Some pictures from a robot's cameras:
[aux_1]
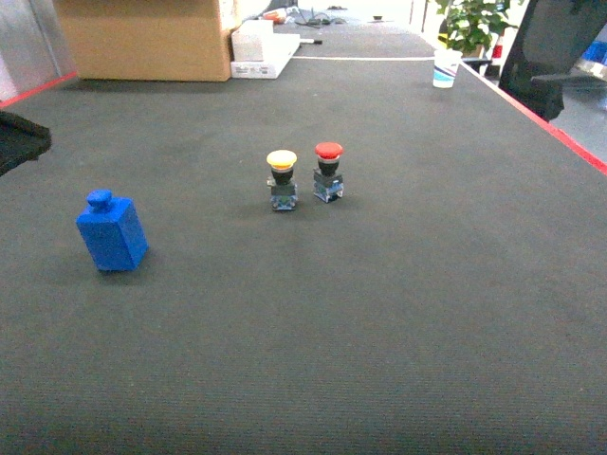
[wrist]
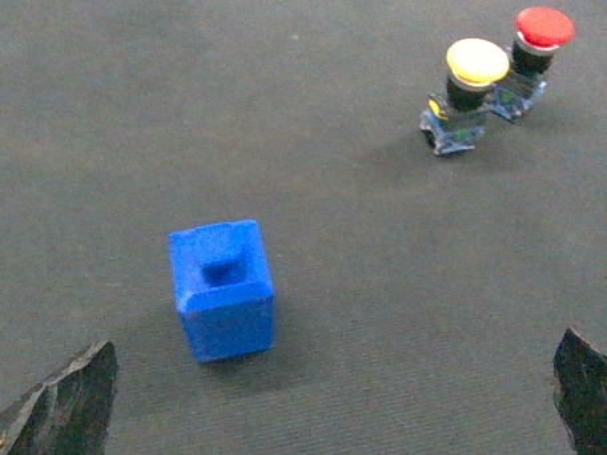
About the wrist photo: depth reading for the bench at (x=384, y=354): 0.306 m.
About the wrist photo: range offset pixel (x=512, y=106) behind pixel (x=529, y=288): 0.081 m.
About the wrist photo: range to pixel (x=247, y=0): 0.523 m.
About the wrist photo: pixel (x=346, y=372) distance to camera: 0.298 m.
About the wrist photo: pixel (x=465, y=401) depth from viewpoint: 0.291 m.
